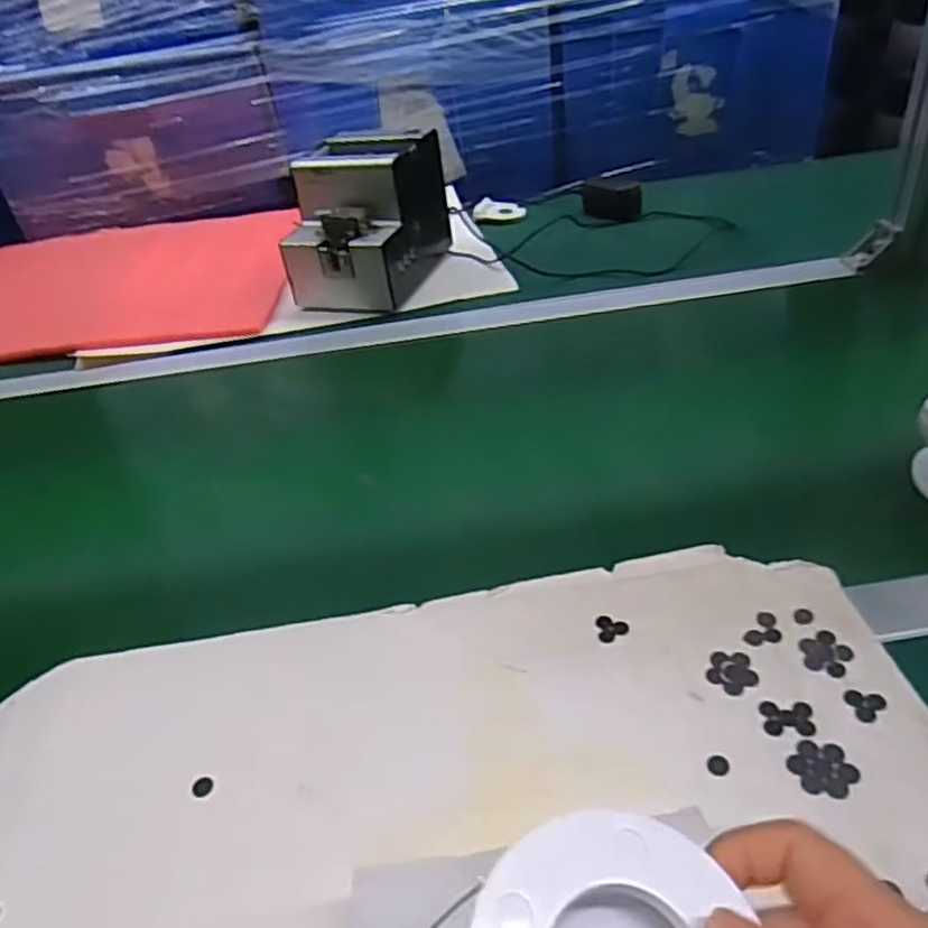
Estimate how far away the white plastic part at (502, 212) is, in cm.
103.3
